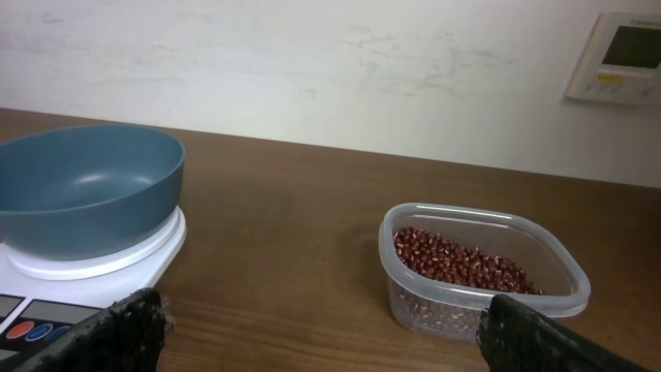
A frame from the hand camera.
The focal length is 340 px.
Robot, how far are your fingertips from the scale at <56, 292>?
Something like 28.3 cm.
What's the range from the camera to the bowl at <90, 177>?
That's 36.3 cm.
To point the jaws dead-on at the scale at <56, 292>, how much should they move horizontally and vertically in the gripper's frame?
Shift 21.9 cm left and 11.8 cm down.
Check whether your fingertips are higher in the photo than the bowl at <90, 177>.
No.
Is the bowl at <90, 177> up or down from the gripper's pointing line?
Move down.
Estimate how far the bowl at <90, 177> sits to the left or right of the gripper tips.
Something like 26.1 cm left.
